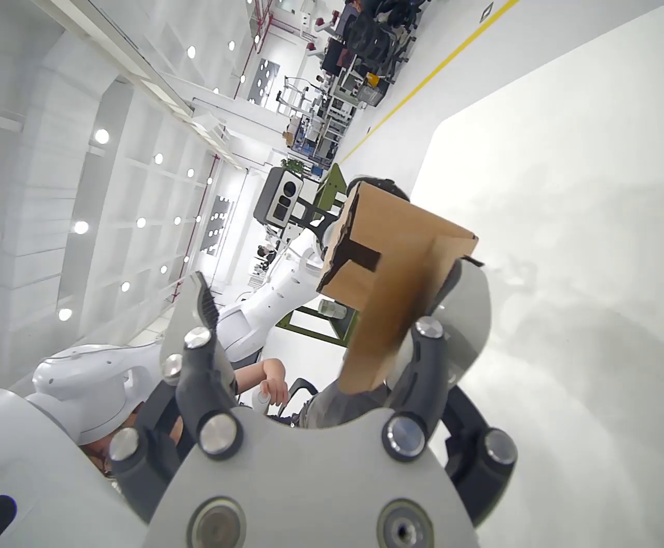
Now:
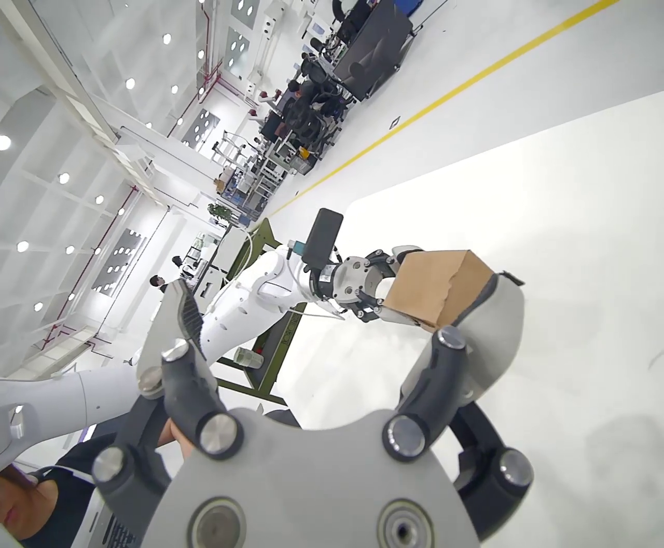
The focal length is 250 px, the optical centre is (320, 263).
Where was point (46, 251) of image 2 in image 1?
[159, 224]
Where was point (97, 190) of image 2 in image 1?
[187, 164]
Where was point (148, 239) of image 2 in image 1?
[235, 203]
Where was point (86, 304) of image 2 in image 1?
[198, 264]
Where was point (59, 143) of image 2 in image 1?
[147, 126]
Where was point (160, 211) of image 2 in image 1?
[241, 175]
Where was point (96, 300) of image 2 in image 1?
[205, 260]
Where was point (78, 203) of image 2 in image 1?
[174, 179]
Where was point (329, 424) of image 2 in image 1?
hidden
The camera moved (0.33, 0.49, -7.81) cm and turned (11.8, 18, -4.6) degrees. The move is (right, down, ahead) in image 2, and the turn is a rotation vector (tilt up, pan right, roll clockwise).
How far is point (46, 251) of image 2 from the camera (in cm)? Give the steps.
In image 1: (159, 224)
Lens distortion: too large to triangulate
Estimated depth ≈ 436.8 cm
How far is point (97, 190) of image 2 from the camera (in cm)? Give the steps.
In image 1: (187, 164)
Lens distortion: too large to triangulate
Estimated depth ≈ 506.6 cm
